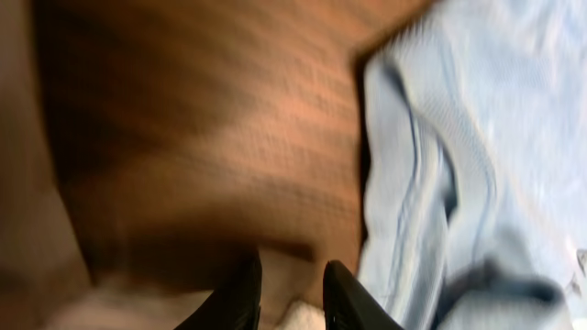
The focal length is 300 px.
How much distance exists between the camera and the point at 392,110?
99mm

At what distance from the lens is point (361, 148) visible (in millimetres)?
102

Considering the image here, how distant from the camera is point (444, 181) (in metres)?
0.111

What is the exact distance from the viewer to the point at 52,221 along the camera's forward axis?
0.077 meters

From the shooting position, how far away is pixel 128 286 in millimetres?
88

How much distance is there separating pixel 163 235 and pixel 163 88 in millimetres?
42

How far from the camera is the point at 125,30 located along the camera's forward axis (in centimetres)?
7.4

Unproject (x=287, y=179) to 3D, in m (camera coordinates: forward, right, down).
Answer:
(0.096, -0.002, 0.004)

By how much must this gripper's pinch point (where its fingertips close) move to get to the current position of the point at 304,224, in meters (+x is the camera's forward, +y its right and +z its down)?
(0.006, 0.004, -0.014)

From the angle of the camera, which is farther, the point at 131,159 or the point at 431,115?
the point at 431,115

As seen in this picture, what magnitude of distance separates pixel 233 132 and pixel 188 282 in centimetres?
4.9

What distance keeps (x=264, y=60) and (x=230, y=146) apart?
1.05 inches

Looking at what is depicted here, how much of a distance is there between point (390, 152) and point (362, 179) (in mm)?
13

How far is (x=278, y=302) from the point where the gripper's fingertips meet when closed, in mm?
18

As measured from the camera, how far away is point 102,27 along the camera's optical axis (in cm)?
7.2

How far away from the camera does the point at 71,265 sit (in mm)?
81

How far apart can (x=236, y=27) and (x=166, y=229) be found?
6.1 cm

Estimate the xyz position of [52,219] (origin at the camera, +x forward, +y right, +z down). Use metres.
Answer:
(0.077, -0.063, 0.014)

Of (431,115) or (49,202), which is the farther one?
(431,115)

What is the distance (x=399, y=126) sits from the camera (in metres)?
0.101

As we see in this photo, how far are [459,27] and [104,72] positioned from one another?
0.111 meters

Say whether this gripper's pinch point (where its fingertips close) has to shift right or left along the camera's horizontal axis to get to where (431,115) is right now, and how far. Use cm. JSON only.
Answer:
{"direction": "right", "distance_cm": 4.8}

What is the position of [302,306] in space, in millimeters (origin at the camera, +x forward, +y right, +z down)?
(108, 3, 51)

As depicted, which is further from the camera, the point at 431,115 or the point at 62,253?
the point at 431,115
